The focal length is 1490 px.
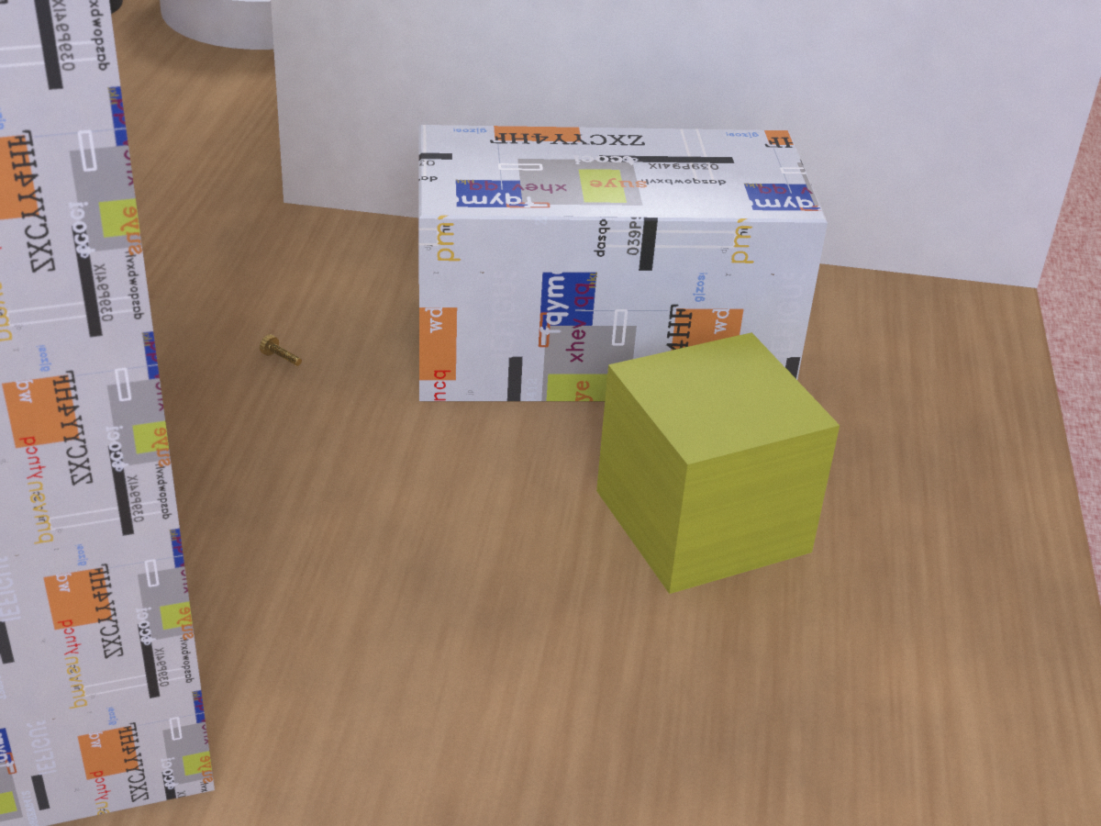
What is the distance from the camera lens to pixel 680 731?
39.5 cm

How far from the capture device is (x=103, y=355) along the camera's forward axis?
28.7 cm

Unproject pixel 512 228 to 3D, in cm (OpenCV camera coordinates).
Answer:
(-1.2, -5.7, 46.3)

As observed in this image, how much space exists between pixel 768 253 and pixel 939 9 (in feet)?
0.393

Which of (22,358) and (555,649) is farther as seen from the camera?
(555,649)

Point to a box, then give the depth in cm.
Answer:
(605, 252), 47.1 cm

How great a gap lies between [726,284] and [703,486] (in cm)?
9.2

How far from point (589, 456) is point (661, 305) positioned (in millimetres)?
55

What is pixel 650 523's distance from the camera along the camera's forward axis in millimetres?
437

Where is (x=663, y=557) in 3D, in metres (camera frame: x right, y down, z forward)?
(0.033, 0.042, 0.434)

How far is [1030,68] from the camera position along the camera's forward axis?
1.732ft

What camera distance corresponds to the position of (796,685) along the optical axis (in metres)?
0.411

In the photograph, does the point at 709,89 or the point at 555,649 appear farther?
the point at 709,89

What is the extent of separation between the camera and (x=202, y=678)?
401 mm

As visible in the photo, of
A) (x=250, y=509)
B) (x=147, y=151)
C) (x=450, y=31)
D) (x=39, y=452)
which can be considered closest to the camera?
(x=39, y=452)

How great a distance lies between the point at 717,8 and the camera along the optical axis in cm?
53.0

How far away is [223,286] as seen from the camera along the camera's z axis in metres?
0.551

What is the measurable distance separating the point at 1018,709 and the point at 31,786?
10.10 inches
